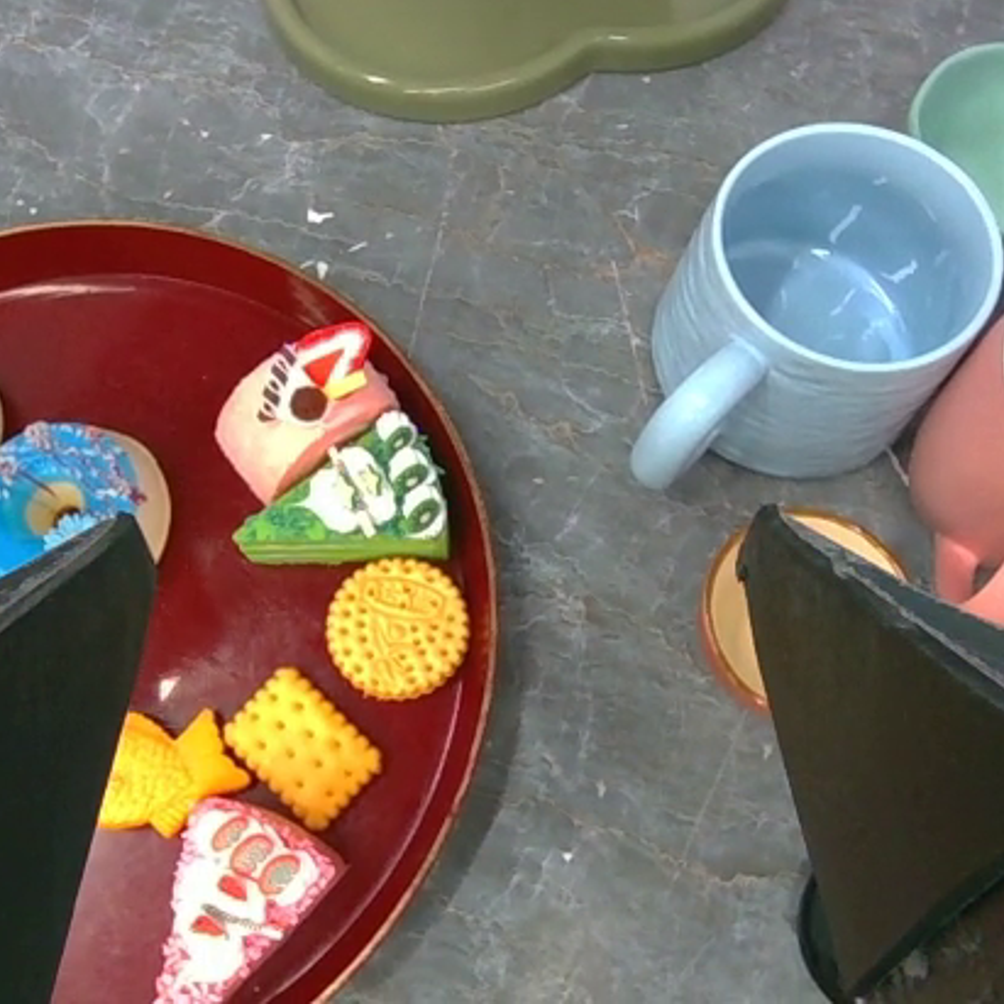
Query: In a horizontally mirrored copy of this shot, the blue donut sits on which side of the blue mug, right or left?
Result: Right.
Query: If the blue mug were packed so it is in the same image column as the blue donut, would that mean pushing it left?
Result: Yes.
